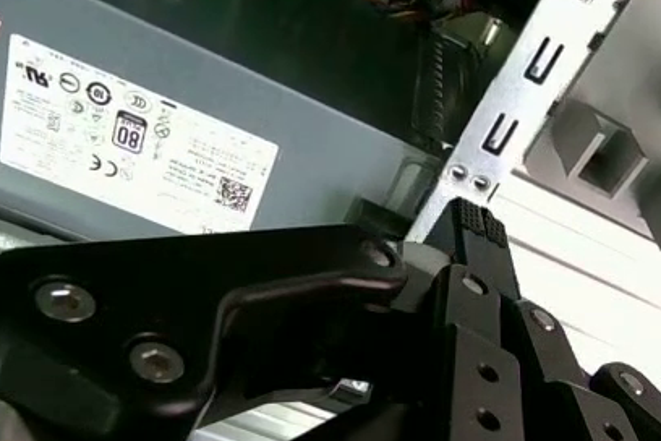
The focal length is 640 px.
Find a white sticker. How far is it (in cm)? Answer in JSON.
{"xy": [81, 128], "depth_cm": 18.9}
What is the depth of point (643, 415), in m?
0.11
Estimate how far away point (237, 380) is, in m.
0.10
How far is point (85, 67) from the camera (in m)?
0.18
